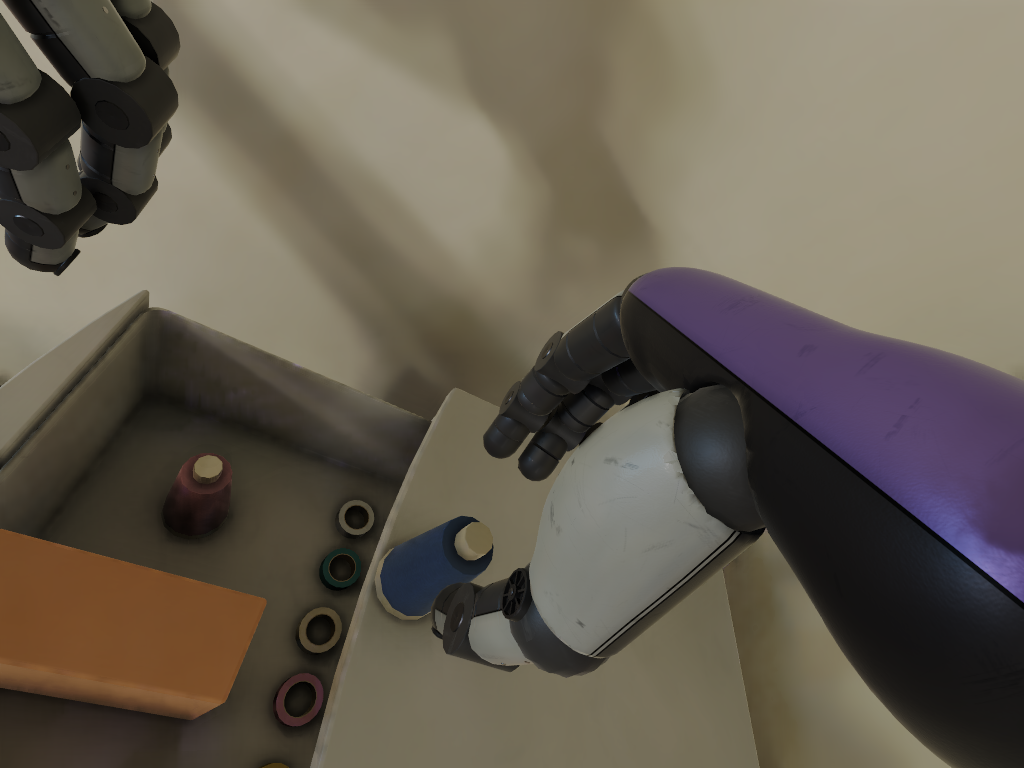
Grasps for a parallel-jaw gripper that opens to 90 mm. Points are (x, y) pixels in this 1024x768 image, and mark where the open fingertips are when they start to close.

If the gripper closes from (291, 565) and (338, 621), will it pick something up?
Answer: No

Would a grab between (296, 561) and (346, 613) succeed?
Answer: No

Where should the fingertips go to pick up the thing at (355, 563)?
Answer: [[320, 549], [356, 592]]

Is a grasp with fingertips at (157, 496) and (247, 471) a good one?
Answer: Yes

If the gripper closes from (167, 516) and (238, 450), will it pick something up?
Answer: Yes

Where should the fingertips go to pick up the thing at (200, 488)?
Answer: [[161, 481], [241, 491]]

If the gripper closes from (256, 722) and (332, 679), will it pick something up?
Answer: Yes

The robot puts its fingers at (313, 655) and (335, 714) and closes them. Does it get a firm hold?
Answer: No

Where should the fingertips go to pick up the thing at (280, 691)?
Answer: [[293, 662], [299, 739]]

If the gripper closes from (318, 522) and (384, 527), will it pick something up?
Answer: Yes

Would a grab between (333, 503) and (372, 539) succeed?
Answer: Yes

